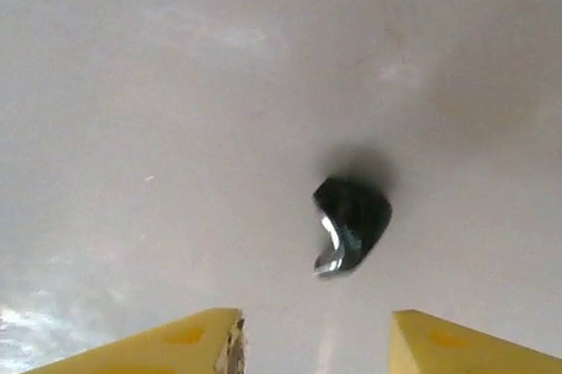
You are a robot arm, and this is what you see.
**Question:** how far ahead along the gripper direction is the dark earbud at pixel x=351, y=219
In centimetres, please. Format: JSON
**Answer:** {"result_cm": 2.2}

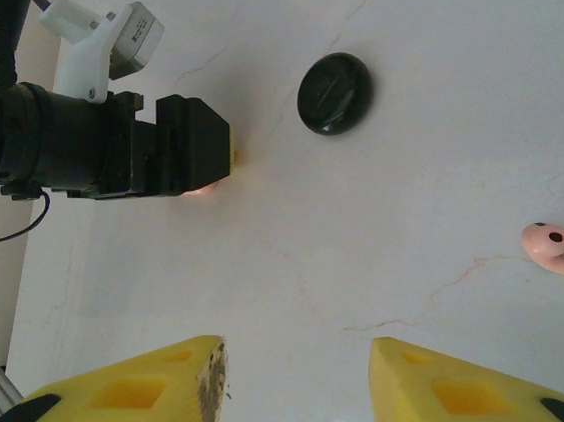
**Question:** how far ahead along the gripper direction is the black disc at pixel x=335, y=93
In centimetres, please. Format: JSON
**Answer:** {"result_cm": 16.7}

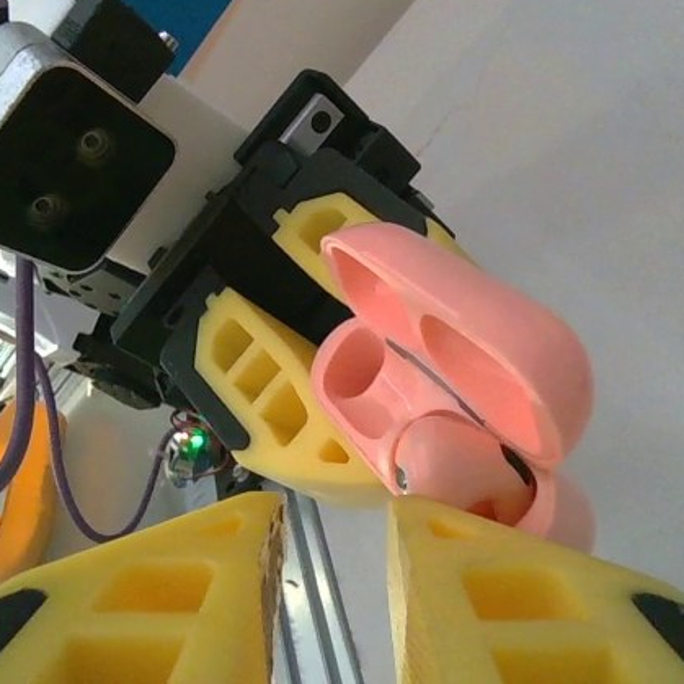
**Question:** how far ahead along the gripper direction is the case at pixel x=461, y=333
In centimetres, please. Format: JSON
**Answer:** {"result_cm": 1.4}

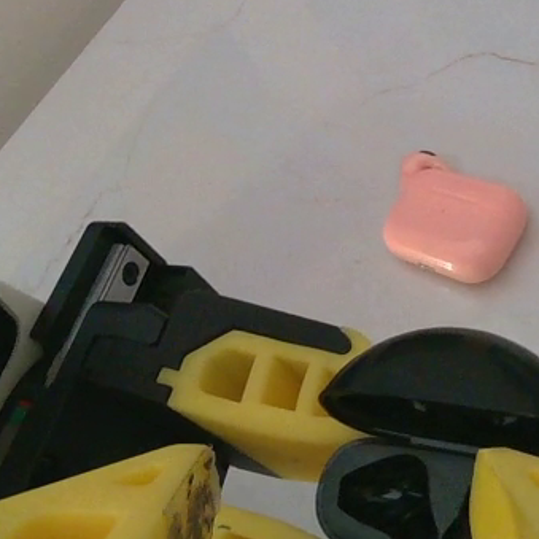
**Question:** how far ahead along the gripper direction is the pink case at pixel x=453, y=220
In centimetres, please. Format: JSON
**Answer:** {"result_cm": 17.1}

